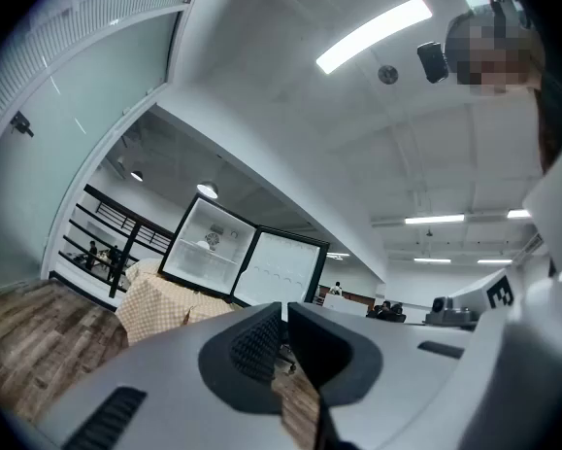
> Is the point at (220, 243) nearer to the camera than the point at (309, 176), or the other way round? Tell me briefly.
I'd say the point at (220, 243).
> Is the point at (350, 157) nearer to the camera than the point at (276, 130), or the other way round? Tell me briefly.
I'd say the point at (276, 130).
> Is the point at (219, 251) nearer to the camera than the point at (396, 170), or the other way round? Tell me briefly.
I'd say the point at (219, 251).
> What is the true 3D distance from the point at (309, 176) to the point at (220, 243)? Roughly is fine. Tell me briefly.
Approximately 213cm.
